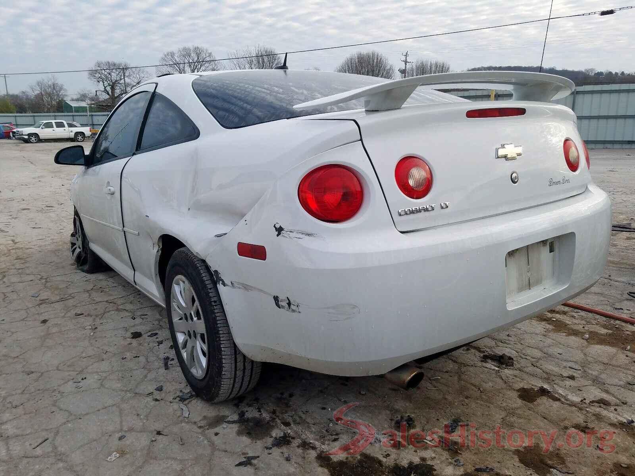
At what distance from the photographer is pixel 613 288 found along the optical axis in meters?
3.63

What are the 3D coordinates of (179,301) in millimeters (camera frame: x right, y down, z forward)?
(-661, 303, 2320)

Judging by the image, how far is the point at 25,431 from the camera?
2.08 m

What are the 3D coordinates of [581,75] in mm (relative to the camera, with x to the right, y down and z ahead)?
(4763, -2931, 8734)

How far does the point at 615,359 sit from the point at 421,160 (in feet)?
5.83

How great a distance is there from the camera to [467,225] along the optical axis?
1.75 metres

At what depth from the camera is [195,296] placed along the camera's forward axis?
82.8 inches

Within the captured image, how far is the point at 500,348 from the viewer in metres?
2.76

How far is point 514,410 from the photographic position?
2152 millimetres

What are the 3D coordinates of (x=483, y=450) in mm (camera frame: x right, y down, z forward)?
(650, 834, 1896)

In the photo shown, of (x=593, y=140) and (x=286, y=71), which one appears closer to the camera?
(x=286, y=71)

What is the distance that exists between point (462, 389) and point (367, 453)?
0.69m

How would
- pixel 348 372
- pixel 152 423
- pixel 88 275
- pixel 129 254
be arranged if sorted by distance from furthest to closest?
1. pixel 88 275
2. pixel 129 254
3. pixel 152 423
4. pixel 348 372

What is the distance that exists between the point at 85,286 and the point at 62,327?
33.7 inches

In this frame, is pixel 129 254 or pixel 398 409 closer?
pixel 398 409

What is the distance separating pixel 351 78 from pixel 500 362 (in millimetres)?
1837

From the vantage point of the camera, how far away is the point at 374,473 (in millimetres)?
1776

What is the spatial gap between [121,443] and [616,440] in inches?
78.7

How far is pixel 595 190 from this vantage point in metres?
2.34

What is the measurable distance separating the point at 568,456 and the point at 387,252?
1.11 m

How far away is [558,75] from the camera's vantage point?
2.28 metres

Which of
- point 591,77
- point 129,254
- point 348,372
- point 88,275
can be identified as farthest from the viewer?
point 591,77
